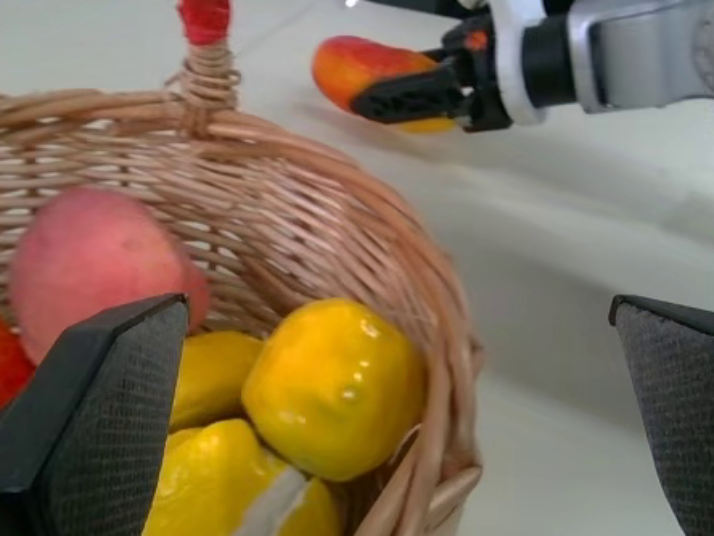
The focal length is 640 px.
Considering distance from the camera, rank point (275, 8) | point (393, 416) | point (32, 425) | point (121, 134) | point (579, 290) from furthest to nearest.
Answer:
point (275, 8)
point (579, 290)
point (121, 134)
point (393, 416)
point (32, 425)

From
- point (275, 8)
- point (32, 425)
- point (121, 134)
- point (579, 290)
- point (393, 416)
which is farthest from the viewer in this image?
point (275, 8)

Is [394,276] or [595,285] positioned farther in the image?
[595,285]

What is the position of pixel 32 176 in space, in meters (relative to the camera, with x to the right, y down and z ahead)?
(-0.111, -0.031, 0.214)

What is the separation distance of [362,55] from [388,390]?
28.4 cm

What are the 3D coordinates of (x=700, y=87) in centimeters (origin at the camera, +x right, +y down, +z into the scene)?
(16.0, -8.4, 29.6)

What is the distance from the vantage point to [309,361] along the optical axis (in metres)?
0.17

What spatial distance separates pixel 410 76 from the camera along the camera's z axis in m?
0.37

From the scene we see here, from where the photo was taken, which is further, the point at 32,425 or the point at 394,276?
the point at 394,276

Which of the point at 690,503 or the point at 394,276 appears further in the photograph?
the point at 394,276

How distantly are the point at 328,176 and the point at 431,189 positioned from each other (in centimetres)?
18.3

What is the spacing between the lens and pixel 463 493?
0.389ft

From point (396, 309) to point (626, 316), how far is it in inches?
3.66

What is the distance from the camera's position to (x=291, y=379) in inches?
6.52

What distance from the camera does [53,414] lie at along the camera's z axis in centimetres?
6.4

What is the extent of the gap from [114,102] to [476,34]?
208 millimetres

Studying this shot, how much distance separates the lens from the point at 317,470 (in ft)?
0.54

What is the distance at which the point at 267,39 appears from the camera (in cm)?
55.4

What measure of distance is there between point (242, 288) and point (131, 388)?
16.7 cm

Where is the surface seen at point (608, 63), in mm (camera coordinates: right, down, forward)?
(121, -98, 305)

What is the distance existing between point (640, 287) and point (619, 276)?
0.01 meters

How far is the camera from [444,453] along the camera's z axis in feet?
0.41

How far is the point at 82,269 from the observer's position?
0.620 feet
